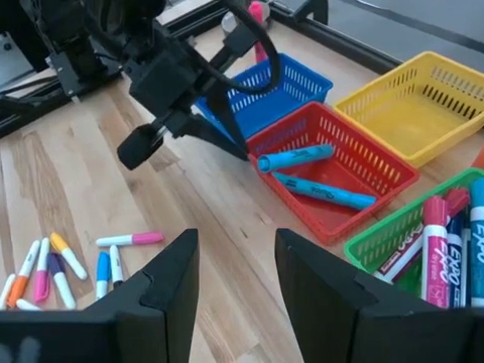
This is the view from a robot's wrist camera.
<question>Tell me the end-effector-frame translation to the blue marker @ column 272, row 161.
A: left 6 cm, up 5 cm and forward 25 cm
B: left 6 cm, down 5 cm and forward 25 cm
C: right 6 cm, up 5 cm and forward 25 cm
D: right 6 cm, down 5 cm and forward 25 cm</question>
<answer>D</answer>
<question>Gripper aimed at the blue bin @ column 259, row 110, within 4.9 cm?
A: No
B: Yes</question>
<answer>A</answer>
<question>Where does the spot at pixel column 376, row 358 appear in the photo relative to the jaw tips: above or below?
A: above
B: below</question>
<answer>B</answer>
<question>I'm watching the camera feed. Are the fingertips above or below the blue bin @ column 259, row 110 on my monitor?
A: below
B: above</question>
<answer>A</answer>
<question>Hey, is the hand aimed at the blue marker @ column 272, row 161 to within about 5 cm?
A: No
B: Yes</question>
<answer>A</answer>
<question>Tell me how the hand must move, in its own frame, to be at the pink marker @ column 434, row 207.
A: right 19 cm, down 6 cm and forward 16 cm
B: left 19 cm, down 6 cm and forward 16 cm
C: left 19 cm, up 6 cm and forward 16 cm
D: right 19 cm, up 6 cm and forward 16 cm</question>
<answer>A</answer>
